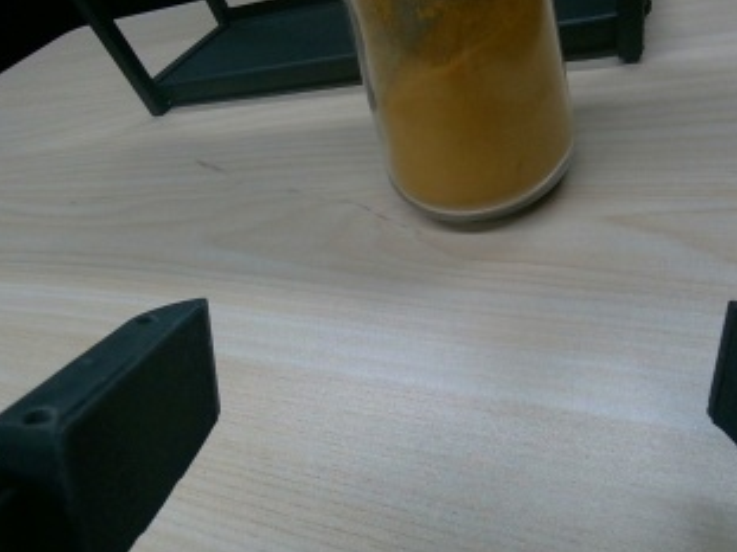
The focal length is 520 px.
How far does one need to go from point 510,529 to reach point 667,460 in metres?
0.053

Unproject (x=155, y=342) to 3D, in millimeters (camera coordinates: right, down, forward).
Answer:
(-29, 9, 74)

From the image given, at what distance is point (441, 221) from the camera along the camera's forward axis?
269 millimetres

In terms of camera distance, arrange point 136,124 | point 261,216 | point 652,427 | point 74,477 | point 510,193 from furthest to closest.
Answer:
point 136,124 → point 261,216 → point 510,193 → point 652,427 → point 74,477

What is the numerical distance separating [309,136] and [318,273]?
14.8 cm

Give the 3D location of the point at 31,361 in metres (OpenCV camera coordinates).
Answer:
(-0.183, 0.047, 0.297)

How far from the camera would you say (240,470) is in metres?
0.202

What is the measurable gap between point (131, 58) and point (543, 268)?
41.0 centimetres

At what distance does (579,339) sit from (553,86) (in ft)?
0.382

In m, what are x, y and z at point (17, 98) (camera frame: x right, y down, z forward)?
(-0.444, -0.226, 0.695)

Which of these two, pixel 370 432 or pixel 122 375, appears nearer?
pixel 122 375

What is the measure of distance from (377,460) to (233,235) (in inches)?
7.20

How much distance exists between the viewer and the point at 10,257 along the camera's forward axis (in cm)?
38.7

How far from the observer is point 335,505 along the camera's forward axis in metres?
0.179

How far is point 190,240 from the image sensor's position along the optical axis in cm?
33.1

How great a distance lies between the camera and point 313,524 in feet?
0.581

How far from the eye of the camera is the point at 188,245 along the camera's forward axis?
327 millimetres

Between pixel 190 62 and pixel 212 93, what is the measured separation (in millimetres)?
62

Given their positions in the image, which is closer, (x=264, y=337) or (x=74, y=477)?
(x=74, y=477)

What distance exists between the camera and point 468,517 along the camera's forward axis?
0.162 metres

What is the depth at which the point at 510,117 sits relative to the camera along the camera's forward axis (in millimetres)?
222

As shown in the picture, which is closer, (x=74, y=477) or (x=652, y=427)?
(x=74, y=477)

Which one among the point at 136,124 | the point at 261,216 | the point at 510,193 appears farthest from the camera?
the point at 136,124
